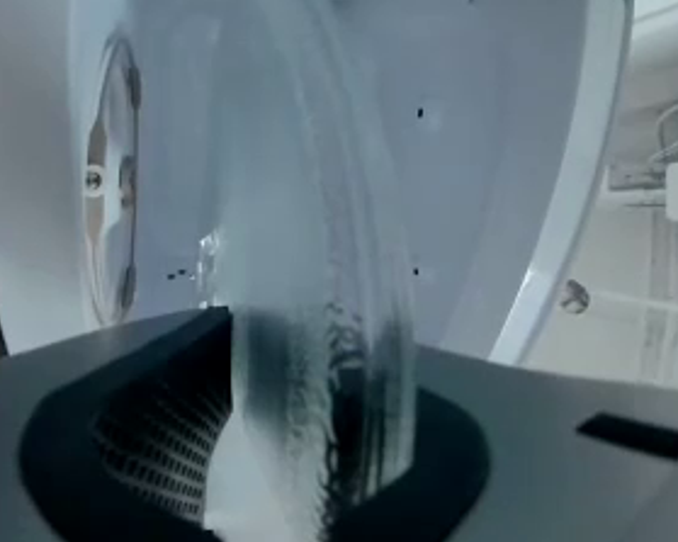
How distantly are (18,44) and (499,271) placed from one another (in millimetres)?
203

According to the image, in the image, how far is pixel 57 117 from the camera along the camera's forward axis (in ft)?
0.207

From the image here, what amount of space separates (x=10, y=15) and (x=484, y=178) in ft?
0.666

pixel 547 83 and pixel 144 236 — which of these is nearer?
pixel 547 83

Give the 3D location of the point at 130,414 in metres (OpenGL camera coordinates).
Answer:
(-0.039, -0.031, -0.068)

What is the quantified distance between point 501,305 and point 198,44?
0.306 meters

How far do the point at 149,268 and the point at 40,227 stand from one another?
0.946 ft

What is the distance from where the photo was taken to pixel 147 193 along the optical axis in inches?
12.56

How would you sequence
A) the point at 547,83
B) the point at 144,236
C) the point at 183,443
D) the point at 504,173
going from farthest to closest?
the point at 144,236 > the point at 504,173 > the point at 547,83 > the point at 183,443

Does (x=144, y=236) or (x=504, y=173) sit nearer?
(x=504, y=173)

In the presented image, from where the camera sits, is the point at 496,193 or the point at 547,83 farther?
the point at 496,193

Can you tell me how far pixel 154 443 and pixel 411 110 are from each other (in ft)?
0.806

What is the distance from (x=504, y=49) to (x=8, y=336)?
0.229m

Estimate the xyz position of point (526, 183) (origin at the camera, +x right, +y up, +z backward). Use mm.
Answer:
(84, 34, -159)

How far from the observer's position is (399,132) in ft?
0.867

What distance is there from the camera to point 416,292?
0.276m

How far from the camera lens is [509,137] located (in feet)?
0.532

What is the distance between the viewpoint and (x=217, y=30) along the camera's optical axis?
0.864 ft

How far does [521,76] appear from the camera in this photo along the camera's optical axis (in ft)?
0.482

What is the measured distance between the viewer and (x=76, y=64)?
0.060 m

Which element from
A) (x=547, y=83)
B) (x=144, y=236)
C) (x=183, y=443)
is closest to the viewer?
(x=183, y=443)

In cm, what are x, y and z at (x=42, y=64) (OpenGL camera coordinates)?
(-6.5, 4.2, -5.4)

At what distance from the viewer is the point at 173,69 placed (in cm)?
26.9
